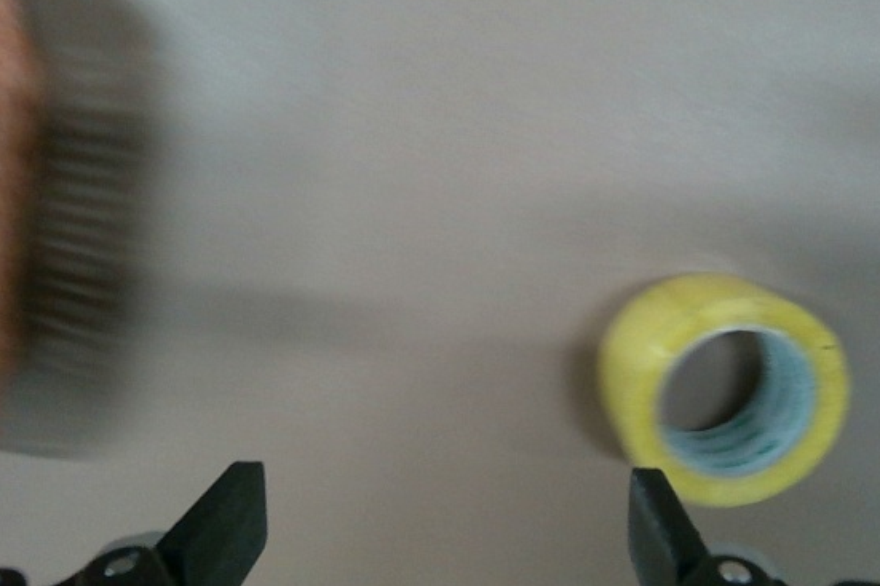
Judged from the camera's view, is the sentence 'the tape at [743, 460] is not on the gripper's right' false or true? False.
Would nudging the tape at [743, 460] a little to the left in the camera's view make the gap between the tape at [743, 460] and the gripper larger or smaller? Smaller.
